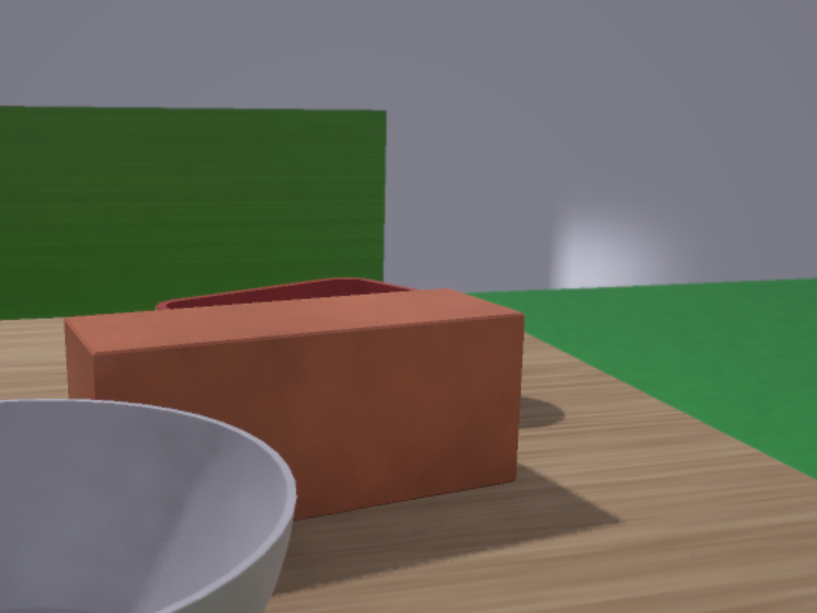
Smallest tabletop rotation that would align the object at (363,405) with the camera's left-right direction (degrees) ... 28
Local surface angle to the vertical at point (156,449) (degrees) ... 16
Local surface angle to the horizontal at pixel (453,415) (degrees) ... 90
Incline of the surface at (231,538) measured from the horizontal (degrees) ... 66
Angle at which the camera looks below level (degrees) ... 11
